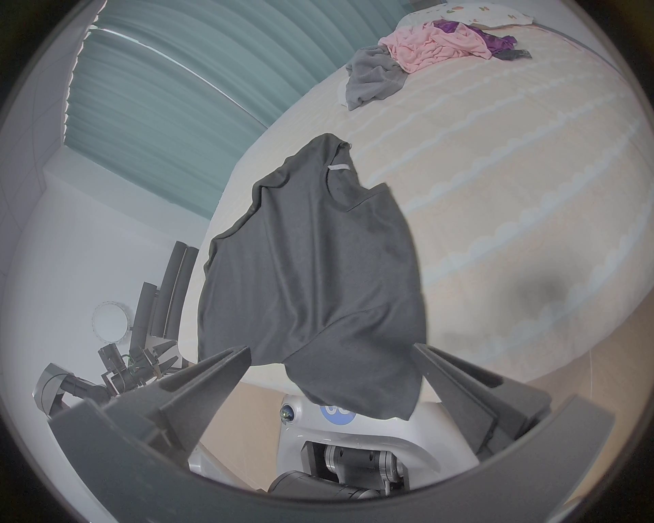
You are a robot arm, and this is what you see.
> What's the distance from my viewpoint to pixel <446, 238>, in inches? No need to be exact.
I'd estimate 6 in.
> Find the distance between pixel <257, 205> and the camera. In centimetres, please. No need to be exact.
43 cm from the camera.
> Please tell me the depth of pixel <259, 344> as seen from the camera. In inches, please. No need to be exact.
Approximately 10 in.
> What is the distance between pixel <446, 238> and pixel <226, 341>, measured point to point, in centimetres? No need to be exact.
Around 41 cm, point to point.
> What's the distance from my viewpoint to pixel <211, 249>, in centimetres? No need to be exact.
About 57 cm from the camera.
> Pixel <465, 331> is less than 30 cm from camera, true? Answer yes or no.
Yes.
